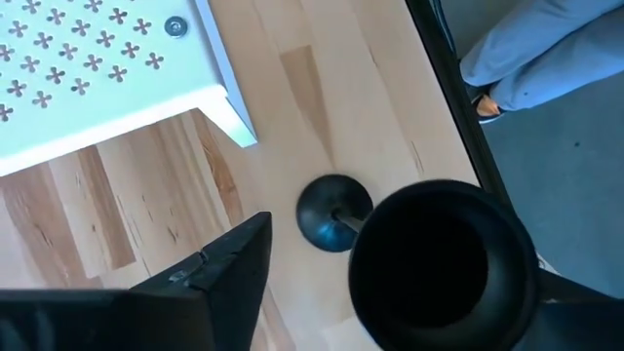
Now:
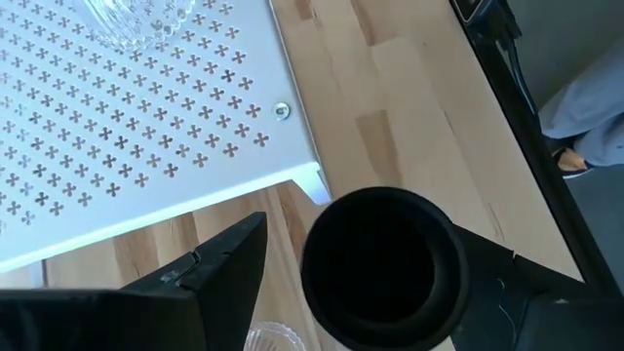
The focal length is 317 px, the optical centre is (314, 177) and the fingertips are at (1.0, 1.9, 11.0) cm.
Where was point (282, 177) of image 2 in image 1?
[187, 106]
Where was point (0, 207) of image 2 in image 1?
out of view
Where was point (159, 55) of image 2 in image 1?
out of view
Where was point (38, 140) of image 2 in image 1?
out of view
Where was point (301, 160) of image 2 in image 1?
[203, 83]
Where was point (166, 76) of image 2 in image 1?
out of view
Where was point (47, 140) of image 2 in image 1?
out of view
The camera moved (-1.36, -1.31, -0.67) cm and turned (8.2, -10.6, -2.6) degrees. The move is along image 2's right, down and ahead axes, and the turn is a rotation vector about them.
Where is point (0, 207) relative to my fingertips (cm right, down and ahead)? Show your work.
In image 1: out of view, so can't triangulate
Depth by eye ≈ 16.5 cm
Right of the camera ≈ -16.6 cm
Down from the camera ≈ 1.5 cm
From the fingertips = (right, down, depth) − fingertips = (-16.6, 1.5, 16.5) − (1.0, 1.9, 11.0) = (-17.6, -0.4, 5.5) cm
Between the fingers? no
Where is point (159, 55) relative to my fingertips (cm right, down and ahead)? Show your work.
In image 1: out of view, so can't triangulate
Depth by eye ≈ 17.3 cm
Right of the camera = (x − centre x) × depth / focal length = (159 − 314) × 17.3 / 317 = -8.5 cm
Down from the camera = (y − centre y) × depth / focal length = (55 − 177) × 17.3 / 317 = -6.7 cm
From the fingertips = (right, down, depth) − fingertips = (-8.5, -6.7, 17.3) − (1.0, 1.9, 11.0) = (-9.5, -8.6, 6.3) cm
Between the fingers? no
